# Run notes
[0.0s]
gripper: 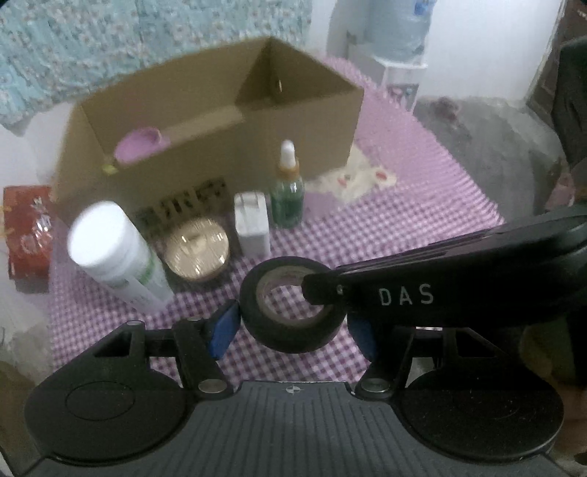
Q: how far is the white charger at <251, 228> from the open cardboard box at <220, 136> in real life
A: 8.3 cm
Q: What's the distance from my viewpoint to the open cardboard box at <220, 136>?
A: 21.1 cm
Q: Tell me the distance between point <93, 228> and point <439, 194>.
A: 38.1 cm
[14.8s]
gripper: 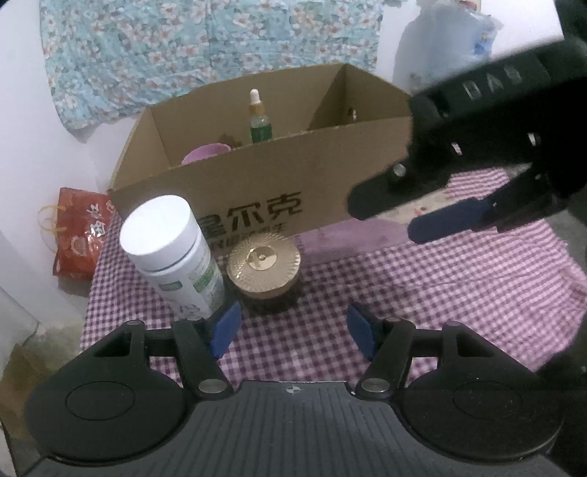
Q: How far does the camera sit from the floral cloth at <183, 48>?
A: 72.1 cm
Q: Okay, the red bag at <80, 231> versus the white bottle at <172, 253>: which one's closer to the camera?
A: the white bottle
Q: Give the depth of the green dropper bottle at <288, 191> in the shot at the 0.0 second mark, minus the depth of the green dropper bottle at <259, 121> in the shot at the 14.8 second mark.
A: -10.2 cm
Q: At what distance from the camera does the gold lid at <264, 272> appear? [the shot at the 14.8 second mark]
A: 20.9 cm
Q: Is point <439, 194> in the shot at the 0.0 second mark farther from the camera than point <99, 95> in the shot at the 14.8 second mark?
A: nope
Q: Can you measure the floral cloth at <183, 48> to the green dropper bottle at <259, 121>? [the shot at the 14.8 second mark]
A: 71.4 cm
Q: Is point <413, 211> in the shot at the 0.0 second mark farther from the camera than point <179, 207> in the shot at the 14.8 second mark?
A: yep
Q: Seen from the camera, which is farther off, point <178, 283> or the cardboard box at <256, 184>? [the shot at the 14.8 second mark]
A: the cardboard box at <256, 184>
